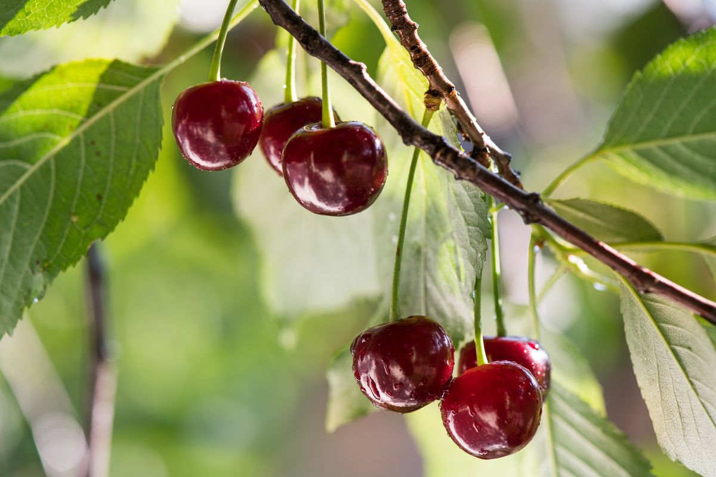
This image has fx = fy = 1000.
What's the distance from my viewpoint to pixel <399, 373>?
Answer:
7.6 inches
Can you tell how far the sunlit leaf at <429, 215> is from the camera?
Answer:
9.0 inches
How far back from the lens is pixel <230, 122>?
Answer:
7.9 inches
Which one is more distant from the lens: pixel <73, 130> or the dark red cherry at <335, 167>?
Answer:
pixel <73, 130>
